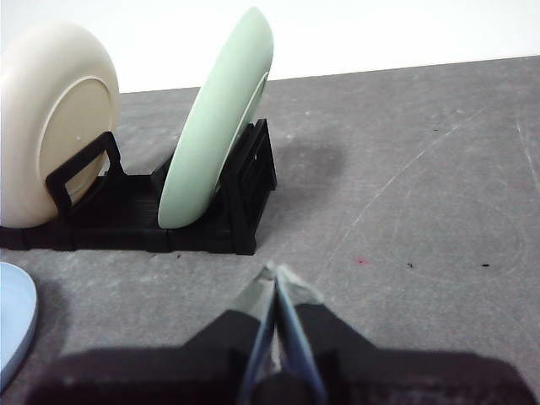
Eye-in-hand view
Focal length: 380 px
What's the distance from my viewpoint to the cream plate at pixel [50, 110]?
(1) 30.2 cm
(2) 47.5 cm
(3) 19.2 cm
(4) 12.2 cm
(1)
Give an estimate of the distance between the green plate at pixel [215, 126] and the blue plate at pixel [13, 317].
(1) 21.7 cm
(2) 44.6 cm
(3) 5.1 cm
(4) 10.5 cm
(1)
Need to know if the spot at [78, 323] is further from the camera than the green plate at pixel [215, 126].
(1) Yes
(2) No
(1)
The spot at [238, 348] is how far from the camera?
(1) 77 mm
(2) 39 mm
(1)
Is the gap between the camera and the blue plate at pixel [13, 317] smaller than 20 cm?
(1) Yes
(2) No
(2)
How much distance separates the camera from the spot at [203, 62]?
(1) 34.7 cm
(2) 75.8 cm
(2)
